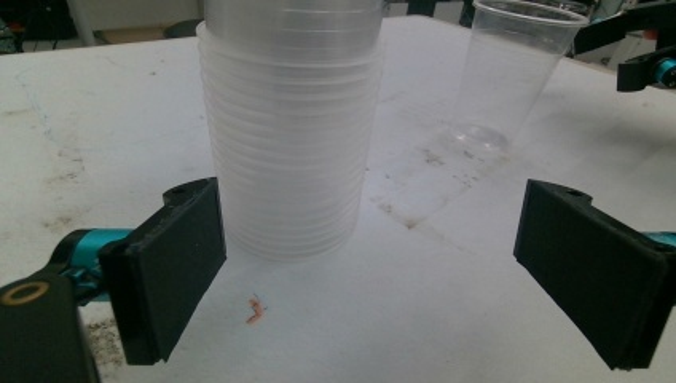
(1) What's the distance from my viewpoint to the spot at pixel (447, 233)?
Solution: Roughly 18.0 cm from the viewpoint.
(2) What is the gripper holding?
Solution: Nothing; its jaws are open
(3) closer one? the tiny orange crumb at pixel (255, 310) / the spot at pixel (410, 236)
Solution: Closer: the tiny orange crumb at pixel (255, 310)
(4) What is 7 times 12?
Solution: 84
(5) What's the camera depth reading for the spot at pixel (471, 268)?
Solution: 16.2 cm, roughly.
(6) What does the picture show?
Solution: A gripper's open black jaws face a stack of clear plastic cups on a scuffed white table, with another clear cup and part of another dark mechanism on the right.
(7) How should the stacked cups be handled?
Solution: Grip the stack gently from the sides so the thin plastic isn't crushed and it doesn't tip over.
